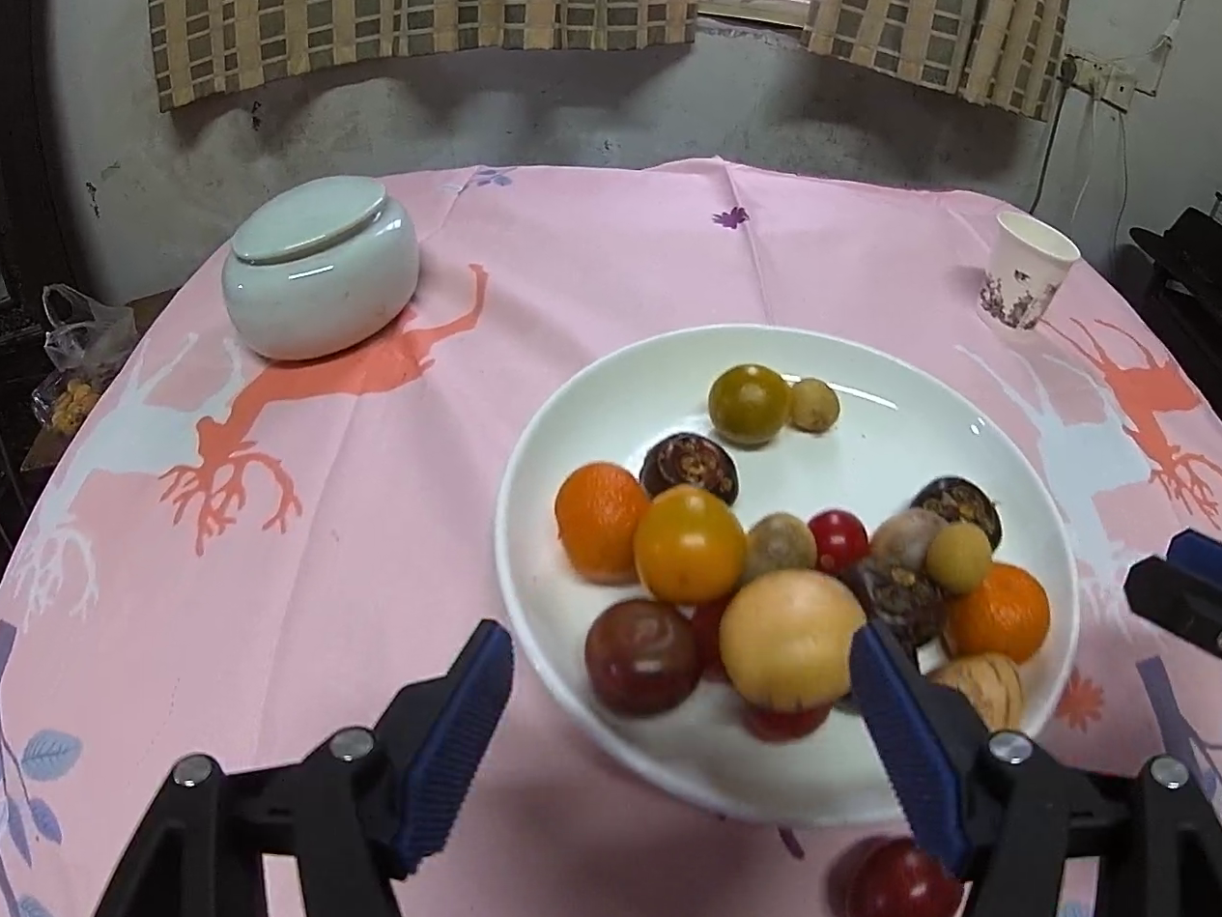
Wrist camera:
After swapping the positions of the orange-yellow tomato seen at (692, 545) and the paper cup in an editor, which side of the orange-yellow tomato seen at (692, 545) is the paper cup on, left or right?

left

To stop the paper cup from being pushed sideways into the red tomato seen at (767, 725), which side of the paper cup should a stopper go on, left or right, as the camera sees it?

left

Would a small pan to the left move the white oval plate seen at (901, 432) closer to the edge of the picture?

yes

If you pan a magnifier downward starting at the photo's top edge, which of the paper cup or the red tomato seen at (767, 725) does it pass over first?

the paper cup

